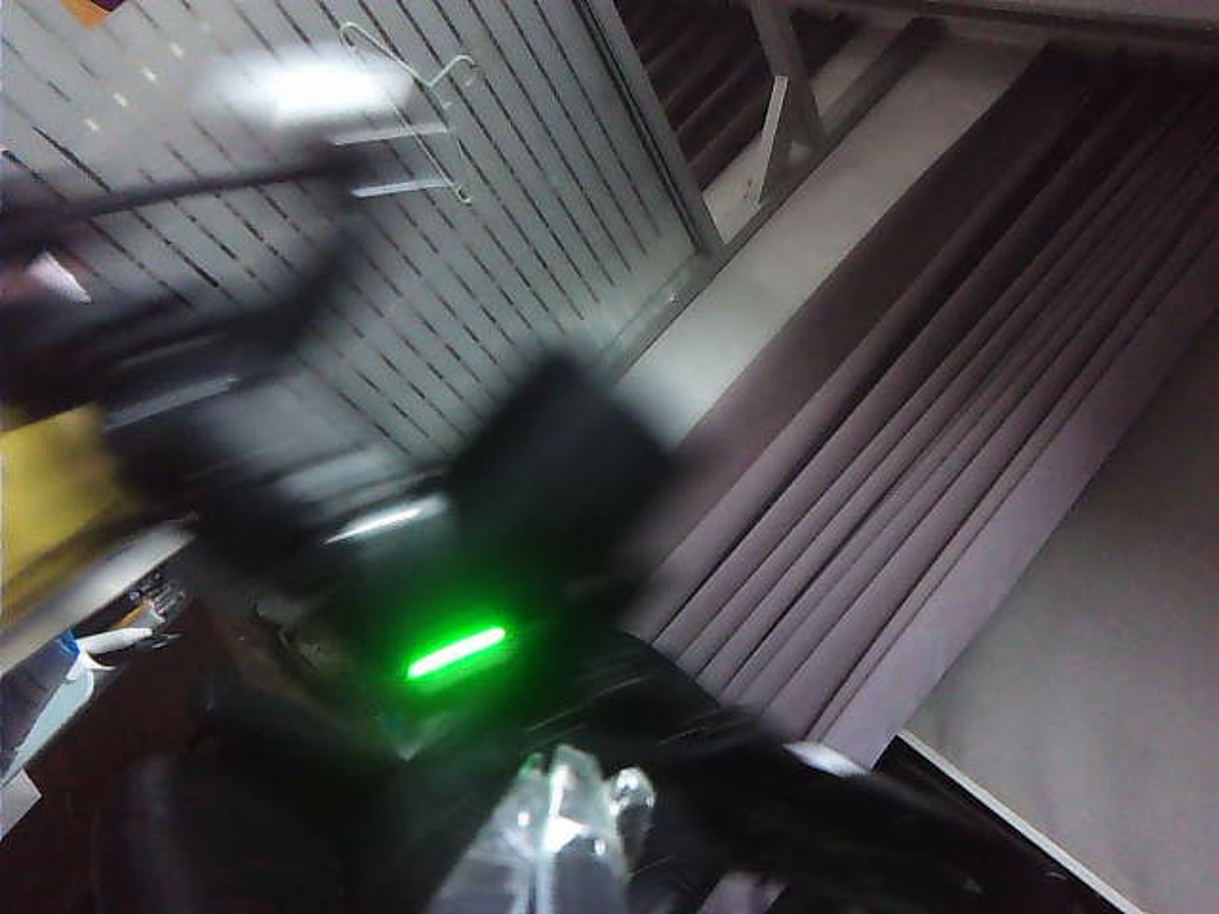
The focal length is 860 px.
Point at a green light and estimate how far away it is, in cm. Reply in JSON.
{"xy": [463, 648], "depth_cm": 21.3}
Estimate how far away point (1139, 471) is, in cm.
130.4
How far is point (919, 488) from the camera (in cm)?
139.9
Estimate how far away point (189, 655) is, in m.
1.557
